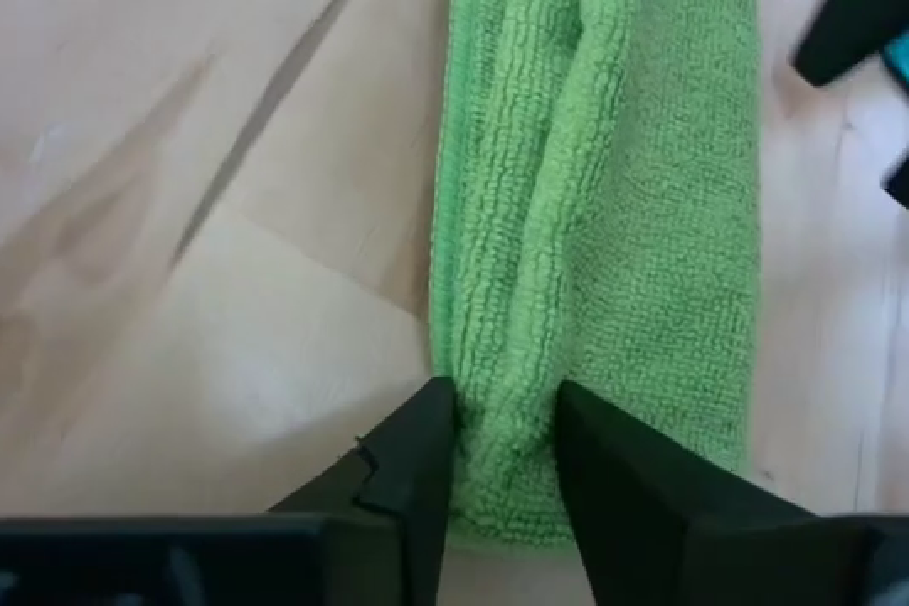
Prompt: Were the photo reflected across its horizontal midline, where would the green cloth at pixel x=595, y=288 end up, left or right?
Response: right

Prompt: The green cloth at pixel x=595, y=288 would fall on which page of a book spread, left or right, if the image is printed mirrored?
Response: left

